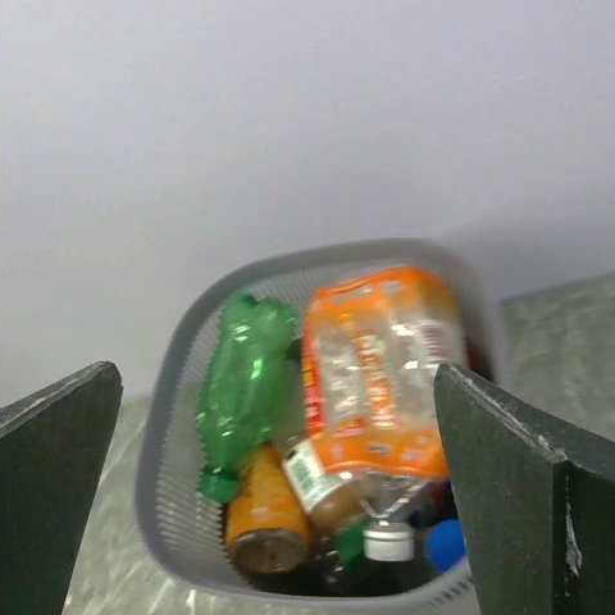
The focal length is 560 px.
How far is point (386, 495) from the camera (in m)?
0.373
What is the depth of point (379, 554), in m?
0.360
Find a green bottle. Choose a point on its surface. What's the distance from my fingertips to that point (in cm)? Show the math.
Where the fingertips would meet: at (276, 375), depth ≈ 14.9 cm
Green bottle: at (245, 385), depth ≈ 42.4 cm
Forward = object depth − fingertip depth = 42.4 − 14.9 = 27.5 cm
Right of the fingertips ≈ -3.5 cm
Down from the fingertips ≈ 4.2 cm
Total distance = √(forward² + right² + down²) = √(27.5² + (-3.5)² + 4.2²) = 28.0 cm
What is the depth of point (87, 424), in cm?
12.8
